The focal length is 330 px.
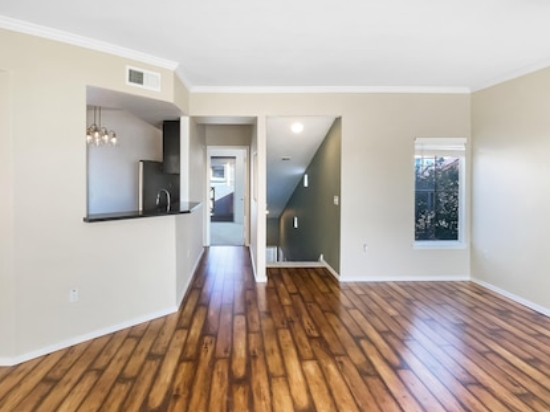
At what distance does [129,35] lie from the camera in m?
2.55

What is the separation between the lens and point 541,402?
2.47m

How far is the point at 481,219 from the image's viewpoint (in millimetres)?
4757

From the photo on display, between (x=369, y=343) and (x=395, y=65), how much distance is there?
111 inches

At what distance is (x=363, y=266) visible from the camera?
4.87 meters

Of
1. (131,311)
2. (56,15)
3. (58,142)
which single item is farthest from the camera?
(131,311)

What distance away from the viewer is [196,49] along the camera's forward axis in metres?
2.94

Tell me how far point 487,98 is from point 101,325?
5.18 metres

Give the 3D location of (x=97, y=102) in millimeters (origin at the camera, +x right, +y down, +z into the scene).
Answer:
(-1895, -1101, 3260)

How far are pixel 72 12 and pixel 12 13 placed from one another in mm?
444

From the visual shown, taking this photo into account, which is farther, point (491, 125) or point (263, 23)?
point (491, 125)

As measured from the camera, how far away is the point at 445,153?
16.3 ft

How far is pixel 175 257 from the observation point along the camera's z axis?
11.6 ft

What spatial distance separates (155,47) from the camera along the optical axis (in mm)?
2816

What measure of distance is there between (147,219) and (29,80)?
1.59 metres

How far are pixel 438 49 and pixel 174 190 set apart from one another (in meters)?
3.34

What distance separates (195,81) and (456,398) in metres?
3.85

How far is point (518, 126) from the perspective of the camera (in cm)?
410

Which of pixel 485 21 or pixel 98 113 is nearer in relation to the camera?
pixel 485 21

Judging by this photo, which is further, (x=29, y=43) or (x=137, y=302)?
(x=137, y=302)

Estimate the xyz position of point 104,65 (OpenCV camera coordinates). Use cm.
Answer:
(-156, -128, 276)

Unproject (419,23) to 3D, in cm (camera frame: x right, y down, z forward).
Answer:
(109, -142, 258)

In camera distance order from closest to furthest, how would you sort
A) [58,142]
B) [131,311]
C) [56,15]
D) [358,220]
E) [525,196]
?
[56,15] → [58,142] → [131,311] → [525,196] → [358,220]
